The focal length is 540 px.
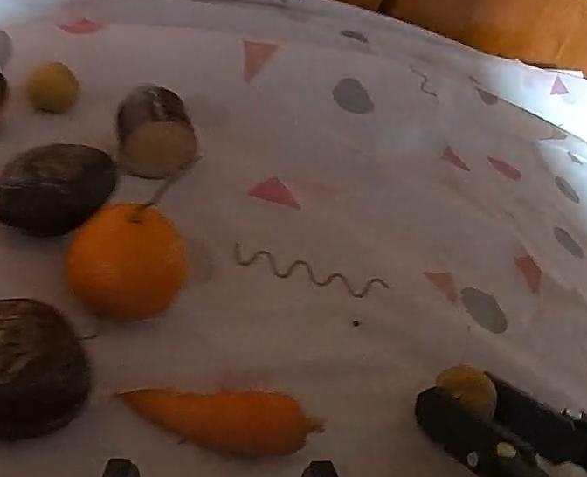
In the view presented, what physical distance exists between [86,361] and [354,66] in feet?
0.95

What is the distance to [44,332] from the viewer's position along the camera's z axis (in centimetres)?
13.8

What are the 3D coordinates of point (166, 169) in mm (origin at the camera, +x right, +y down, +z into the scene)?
(-57, -32, 238)

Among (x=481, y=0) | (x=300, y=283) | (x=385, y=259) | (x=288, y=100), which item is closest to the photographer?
(x=300, y=283)

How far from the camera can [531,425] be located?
18.8 cm

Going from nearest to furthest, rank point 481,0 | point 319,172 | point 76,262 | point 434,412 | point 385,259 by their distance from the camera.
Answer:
1. point 76,262
2. point 434,412
3. point 385,259
4. point 319,172
5. point 481,0

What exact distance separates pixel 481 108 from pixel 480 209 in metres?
0.12

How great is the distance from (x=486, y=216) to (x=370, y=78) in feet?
0.41

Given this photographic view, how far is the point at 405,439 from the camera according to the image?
0.19 m

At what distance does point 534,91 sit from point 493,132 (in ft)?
0.61

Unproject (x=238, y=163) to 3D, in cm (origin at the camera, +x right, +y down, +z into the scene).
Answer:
(-2.8, -3.8, 27.2)

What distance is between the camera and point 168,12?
366 mm

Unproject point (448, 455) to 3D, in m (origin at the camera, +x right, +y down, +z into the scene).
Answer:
(0.062, 0.080, 0.188)

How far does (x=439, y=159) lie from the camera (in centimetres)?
37.1

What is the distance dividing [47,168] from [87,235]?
38 mm

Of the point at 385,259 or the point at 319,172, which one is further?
the point at 319,172

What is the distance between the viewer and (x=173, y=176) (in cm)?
24.6

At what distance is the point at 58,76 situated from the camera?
0.800 feet

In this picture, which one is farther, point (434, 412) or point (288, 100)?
point (288, 100)

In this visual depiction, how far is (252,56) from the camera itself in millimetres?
322

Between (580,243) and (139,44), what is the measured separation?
1.136 feet

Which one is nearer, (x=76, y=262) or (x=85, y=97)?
(x=76, y=262)

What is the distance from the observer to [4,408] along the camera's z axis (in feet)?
0.40
